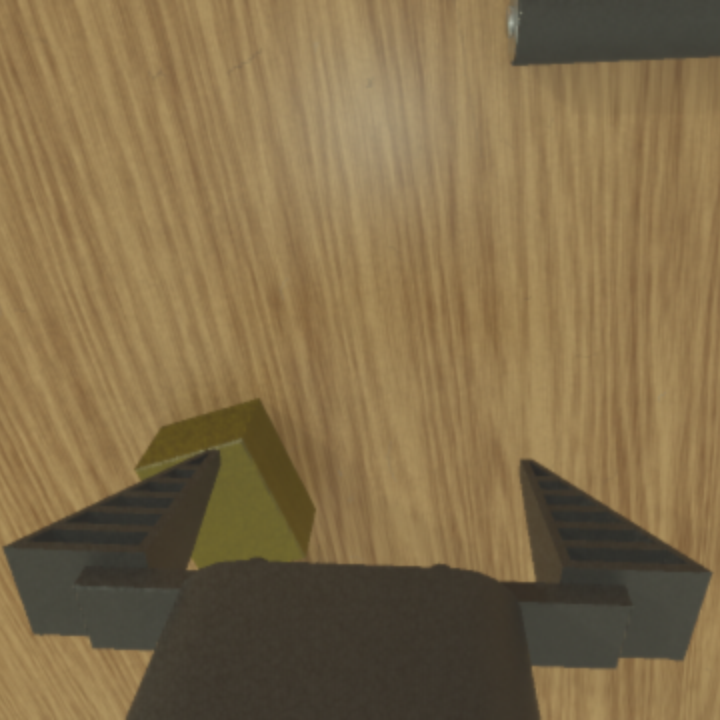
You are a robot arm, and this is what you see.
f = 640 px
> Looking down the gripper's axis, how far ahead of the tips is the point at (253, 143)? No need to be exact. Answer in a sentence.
The approach-axis offset between the TCP and the point at (253, 143) is 3 cm.
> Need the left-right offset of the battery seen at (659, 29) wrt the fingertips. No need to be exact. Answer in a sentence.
The arm's lateral step to align the jaws with the battery seen at (659, 29) is 6 cm to the right.
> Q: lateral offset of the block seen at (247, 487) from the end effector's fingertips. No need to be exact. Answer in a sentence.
Lining my fingers up with the block seen at (247, 487) takes a sideways move of 4 cm to the left.
